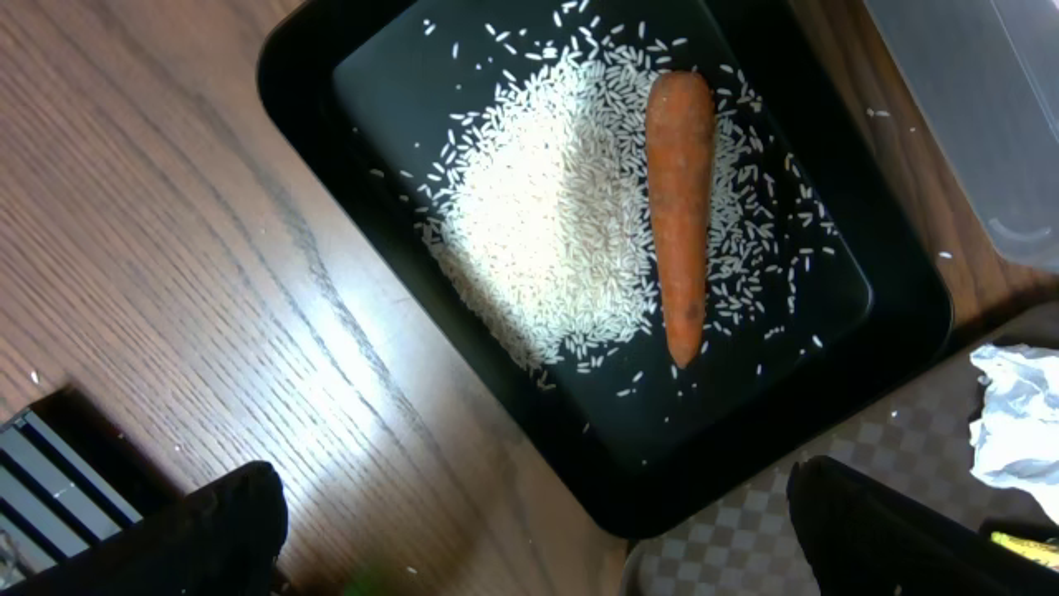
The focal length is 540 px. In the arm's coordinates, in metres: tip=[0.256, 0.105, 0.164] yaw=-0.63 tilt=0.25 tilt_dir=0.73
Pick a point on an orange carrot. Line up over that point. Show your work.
Orange carrot: pixel (682, 123)
Going straight down, the gripper lands at: (513, 295)
Offset right in the image ~ 0.068 m
Offset up in the image ~ 0.078 m
Image right, in the arm's axes = (cos(yaw), sin(yaw)) = (cos(-0.63), sin(-0.63)) = (0.808, -0.589)
Image up, in the arm's axes = (-sin(yaw), cos(yaw)) = (0.589, 0.808)
Move = offset right * image right + offset up * image up = 0.068 * (0.808, -0.589) + 0.078 * (0.589, 0.808) = (0.101, 0.023) m
Target = tip + move = (0.256, 0.105) + (0.101, 0.023) = (0.357, 0.128) m
Length of the move = sqrt(0.101**2 + 0.023**2) = 0.104 m
Already lined up (within 0.02 m)? 0.104 >= 0.02, so no
